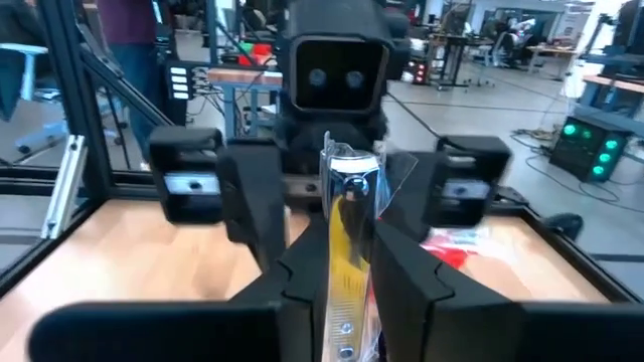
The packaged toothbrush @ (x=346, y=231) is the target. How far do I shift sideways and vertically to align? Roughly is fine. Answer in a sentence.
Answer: Relative to where the gripper currently aims, the packaged toothbrush @ (x=346, y=231) lies 3 mm left and 6 mm up.
